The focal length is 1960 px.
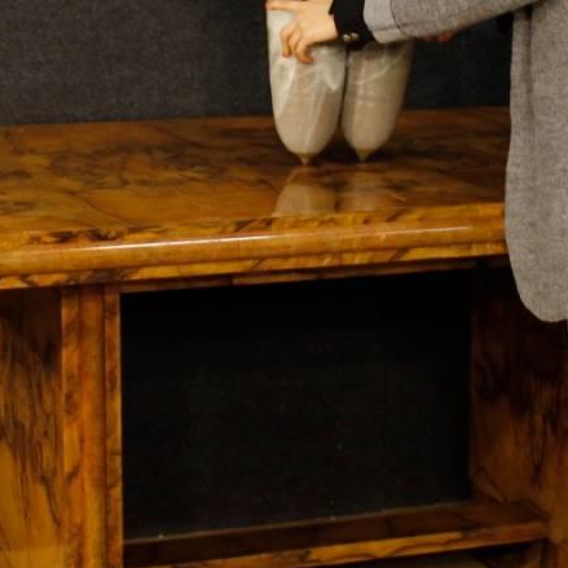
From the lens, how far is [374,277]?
3.50m

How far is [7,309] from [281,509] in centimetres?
79

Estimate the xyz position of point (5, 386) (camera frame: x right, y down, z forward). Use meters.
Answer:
(-0.43, 0.16, 3.06)

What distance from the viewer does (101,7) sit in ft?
10.7

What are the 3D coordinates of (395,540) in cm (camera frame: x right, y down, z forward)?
(18, 40, 309)

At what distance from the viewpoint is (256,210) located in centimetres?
262

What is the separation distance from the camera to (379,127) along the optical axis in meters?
2.93

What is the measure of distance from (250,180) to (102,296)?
1.04 ft

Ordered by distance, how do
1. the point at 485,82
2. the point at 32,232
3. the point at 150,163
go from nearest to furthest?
1. the point at 32,232
2. the point at 150,163
3. the point at 485,82

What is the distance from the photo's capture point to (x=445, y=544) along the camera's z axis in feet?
10.2

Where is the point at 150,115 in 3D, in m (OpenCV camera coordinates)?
(-0.23, -0.29, 3.34)

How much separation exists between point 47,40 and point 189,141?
32 centimetres

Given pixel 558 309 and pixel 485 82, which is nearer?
pixel 558 309

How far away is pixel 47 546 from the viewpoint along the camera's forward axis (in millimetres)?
2865

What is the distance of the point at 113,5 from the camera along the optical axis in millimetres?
3273

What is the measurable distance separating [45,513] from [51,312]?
33cm

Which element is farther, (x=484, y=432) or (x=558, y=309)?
(x=484, y=432)

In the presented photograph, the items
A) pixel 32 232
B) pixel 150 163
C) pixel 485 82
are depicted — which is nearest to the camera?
pixel 32 232

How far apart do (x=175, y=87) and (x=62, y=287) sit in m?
0.80

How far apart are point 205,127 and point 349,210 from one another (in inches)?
27.3

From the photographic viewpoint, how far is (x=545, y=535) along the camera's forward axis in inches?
126

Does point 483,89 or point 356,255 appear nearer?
point 356,255

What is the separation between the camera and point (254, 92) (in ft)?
11.1
